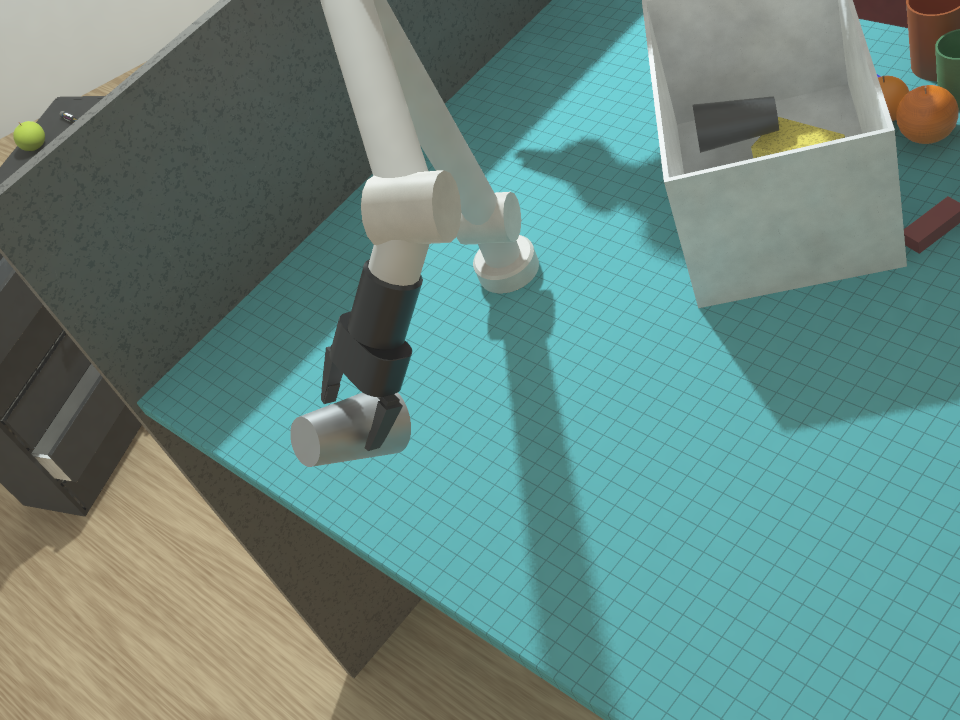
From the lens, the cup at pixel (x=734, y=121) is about one hundred seventy centimetres away.
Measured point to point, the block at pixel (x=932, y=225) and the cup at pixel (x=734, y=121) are thirty centimetres apart.
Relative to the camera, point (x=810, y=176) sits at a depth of one hundred forty-five centimetres.
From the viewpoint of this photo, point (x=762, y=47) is one hundred seventy-five centimetres away.
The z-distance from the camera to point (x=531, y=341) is one hundred sixty-seven centimetres.
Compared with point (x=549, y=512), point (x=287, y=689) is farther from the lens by one hundred centimetres.
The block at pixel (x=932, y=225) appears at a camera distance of one hundred fifty-five centimetres.
